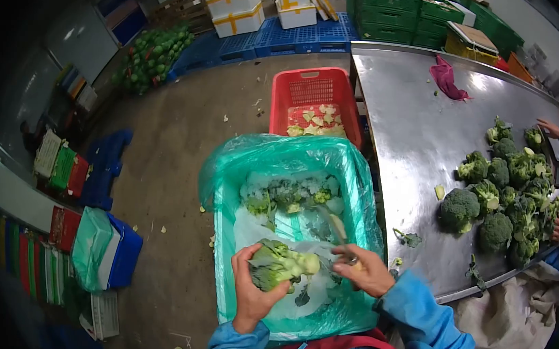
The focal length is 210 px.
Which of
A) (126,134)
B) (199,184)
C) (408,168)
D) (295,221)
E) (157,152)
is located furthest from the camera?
(126,134)

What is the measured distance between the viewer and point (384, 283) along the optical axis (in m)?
0.270

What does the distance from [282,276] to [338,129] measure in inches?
40.81

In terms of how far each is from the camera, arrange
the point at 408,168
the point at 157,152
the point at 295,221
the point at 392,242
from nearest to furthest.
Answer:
the point at 392,242, the point at 408,168, the point at 295,221, the point at 157,152

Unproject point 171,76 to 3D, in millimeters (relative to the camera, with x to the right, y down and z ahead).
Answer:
(-1489, -1312, 2322)

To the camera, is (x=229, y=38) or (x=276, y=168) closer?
(x=276, y=168)

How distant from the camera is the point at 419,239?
0.467 meters

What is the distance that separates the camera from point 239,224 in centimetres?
61.7

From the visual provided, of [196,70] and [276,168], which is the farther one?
[196,70]

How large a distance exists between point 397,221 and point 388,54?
77.3 centimetres

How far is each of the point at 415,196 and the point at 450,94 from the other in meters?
0.528

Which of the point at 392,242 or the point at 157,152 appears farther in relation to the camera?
the point at 157,152

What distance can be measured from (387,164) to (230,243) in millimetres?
529

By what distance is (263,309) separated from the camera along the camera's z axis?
0.924 ft

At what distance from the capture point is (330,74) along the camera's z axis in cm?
110.7

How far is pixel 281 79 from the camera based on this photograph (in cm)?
112.4

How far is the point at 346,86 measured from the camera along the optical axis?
3.276 ft

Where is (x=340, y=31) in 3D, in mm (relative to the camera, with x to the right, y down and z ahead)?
(641, -1614, 1863)

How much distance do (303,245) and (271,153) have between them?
11.76 inches

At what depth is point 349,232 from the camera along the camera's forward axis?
0.506m

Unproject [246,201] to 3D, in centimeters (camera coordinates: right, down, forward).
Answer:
(-11.6, 9.3, 71.4)

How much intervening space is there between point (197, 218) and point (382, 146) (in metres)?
1.305

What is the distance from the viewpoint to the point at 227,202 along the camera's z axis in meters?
0.609
